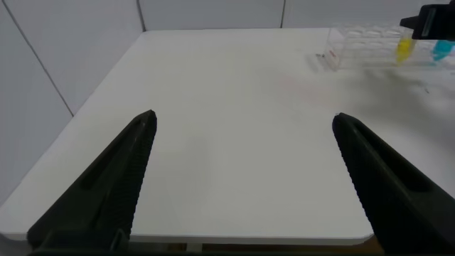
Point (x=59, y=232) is 0.180 m above the table.
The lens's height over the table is 0.237 m.
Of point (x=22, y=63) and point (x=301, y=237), point (x=22, y=63) is higher.
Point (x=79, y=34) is 0.095 m above the table.
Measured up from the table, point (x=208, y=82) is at 0.000 m.
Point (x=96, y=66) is 0.031 m above the table.
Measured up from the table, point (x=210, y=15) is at 0.034 m.
